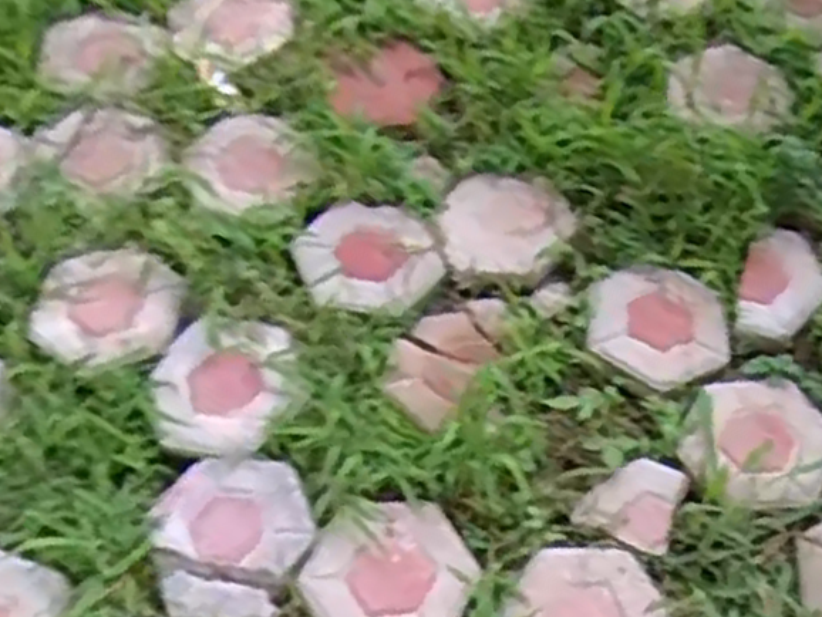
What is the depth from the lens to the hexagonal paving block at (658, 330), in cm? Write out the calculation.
Edges: (587, 331), (728, 331)
Actual size across the line of sight: about 19.7 cm
Apparent size = 728 - 587 = 141 px
Focal length: about 1140 px
Depth = focal length * actual size / apparent size = 1140 * 19.7 / 141 = 159.3 cm
